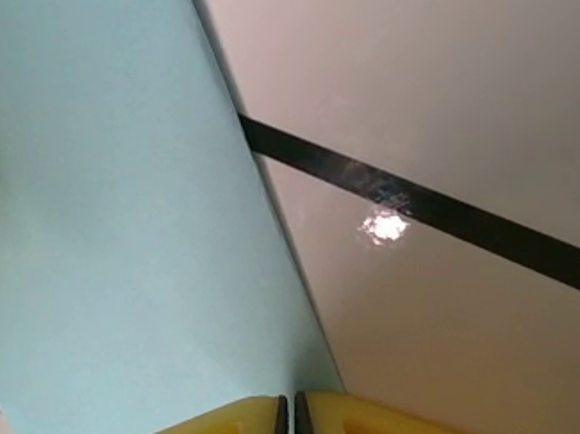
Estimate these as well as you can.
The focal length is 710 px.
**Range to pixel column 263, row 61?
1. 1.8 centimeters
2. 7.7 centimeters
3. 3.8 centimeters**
2

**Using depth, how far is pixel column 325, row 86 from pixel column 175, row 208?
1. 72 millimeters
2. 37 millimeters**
2

